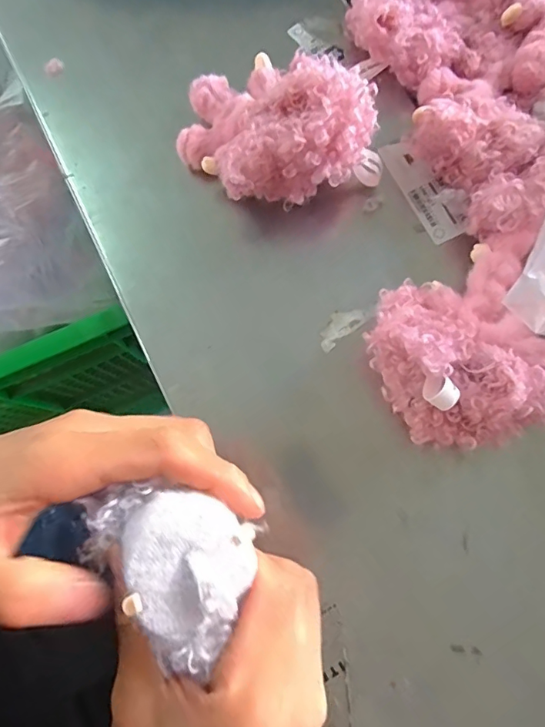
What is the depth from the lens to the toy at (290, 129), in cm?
30.0
